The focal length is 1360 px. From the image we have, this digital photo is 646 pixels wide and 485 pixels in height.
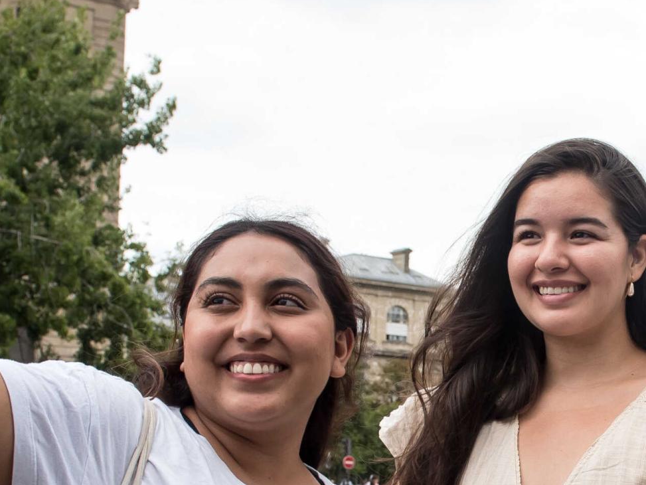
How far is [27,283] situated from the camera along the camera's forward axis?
2304 cm

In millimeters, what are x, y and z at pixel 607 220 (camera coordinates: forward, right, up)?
(2417, 510, 42)

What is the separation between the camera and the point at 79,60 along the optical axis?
24.6 m

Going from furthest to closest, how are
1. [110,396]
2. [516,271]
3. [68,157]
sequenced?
1. [68,157]
2. [516,271]
3. [110,396]

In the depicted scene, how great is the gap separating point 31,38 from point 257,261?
22.9 metres

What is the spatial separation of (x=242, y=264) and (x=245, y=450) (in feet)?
1.02

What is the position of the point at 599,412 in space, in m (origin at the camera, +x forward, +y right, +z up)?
(2.37, 0.49, -0.30)

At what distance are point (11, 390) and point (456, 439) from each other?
2.97 feet

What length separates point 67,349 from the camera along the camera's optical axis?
33.5 meters

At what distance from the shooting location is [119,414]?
82.4 inches

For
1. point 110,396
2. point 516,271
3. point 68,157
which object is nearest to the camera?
point 110,396

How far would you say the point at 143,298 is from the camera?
925 inches

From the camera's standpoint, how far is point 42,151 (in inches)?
934

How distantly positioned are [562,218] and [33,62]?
2229 centimetres

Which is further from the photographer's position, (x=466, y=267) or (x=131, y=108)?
(x=131, y=108)

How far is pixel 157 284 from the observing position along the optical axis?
24199mm

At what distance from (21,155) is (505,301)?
849 inches

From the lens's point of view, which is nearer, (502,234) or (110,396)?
(110,396)

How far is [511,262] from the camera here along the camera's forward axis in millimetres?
2492

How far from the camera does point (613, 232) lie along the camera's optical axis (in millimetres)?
2424

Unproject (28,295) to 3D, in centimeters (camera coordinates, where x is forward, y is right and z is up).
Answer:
(2300, -464, -88)

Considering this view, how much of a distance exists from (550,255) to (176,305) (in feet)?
2.25
